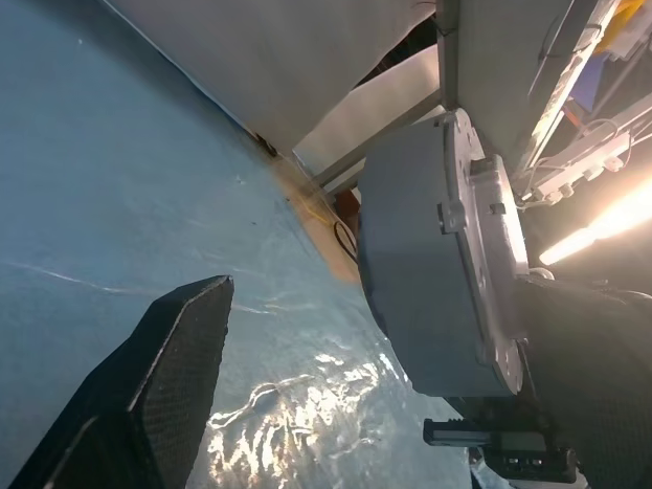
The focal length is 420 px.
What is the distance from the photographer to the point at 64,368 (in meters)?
0.145

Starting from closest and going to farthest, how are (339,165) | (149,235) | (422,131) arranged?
(422,131)
(149,235)
(339,165)

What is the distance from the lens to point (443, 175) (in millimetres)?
101

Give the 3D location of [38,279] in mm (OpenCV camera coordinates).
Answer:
(-114, 14, 161)

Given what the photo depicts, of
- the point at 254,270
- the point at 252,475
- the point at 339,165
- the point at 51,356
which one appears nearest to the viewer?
the point at 51,356

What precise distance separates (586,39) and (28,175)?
0.508 meters

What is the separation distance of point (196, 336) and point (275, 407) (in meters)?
0.188

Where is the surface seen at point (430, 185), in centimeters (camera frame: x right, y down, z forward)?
(2.6, -1.4, 10.1)

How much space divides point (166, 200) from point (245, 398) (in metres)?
0.158

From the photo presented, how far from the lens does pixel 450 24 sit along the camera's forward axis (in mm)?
629

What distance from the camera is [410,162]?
0.355 feet

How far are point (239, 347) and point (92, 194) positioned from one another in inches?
4.86

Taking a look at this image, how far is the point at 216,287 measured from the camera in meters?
0.093

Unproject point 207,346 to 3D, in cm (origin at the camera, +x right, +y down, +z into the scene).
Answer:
(-2.5, 2.2, 8.8)

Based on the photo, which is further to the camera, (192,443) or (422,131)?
(422,131)

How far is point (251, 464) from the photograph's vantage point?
0.648 feet

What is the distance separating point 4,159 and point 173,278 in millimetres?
99

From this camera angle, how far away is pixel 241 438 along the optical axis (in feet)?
0.666

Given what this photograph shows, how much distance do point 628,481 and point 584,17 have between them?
471 mm

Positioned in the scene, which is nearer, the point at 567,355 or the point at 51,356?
the point at 567,355

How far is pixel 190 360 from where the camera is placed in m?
0.077

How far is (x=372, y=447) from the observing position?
341 mm
